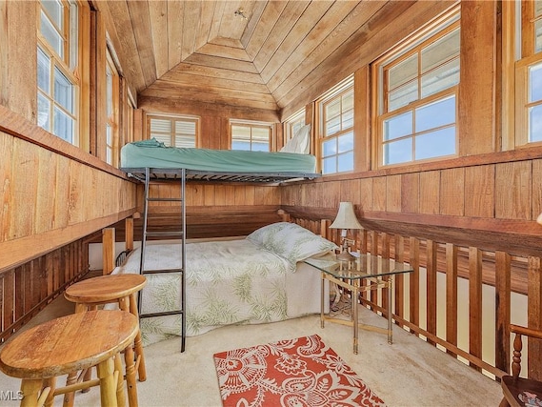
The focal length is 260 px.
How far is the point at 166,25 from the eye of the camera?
257 cm

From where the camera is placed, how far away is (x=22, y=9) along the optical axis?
989mm

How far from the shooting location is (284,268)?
2355 mm

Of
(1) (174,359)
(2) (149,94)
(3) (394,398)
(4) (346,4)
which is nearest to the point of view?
(3) (394,398)

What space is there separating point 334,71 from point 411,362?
275 cm

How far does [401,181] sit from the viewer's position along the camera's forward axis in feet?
6.98

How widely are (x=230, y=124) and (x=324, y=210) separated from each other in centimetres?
198

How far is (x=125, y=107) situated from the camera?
295cm

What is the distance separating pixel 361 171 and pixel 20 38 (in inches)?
96.8

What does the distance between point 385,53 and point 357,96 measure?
0.41 m

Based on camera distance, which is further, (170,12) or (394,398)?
(170,12)

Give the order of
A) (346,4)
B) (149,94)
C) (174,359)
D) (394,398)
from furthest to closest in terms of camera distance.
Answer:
1. (149,94)
2. (346,4)
3. (174,359)
4. (394,398)

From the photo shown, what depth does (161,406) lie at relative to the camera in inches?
52.8

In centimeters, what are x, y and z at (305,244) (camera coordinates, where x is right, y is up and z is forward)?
(31, -37, 240)

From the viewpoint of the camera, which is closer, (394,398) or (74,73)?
(394,398)

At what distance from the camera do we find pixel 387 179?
2.26m

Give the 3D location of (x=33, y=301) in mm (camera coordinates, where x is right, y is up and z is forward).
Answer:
(-2137, -883, 2289)

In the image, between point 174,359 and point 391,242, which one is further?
point 391,242

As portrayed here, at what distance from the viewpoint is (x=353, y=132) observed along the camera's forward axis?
2.70m

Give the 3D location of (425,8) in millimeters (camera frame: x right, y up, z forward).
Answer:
(1120, 1423, 1947)

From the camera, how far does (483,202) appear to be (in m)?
1.59

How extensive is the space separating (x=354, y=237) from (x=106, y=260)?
7.31 feet

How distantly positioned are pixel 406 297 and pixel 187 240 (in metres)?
2.87
